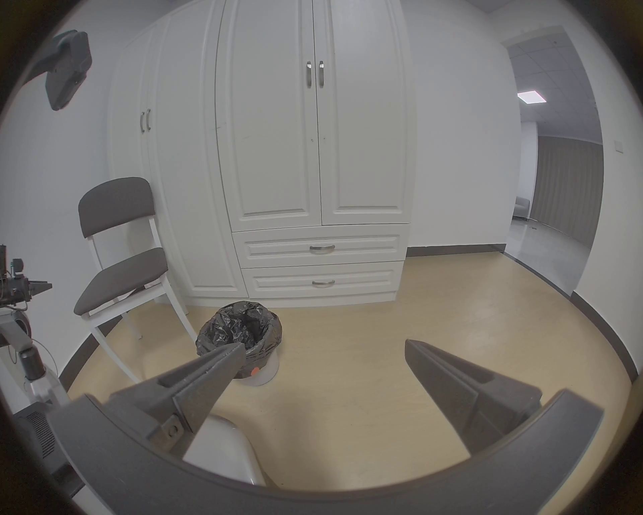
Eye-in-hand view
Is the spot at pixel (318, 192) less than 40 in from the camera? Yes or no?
Yes
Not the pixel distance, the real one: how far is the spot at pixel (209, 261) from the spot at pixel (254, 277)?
Somewhere around 9.6 in.
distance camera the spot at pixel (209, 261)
30.5 in from the camera.
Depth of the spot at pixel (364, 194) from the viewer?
Approximately 26.2 in.
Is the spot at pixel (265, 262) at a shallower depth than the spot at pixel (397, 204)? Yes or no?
No
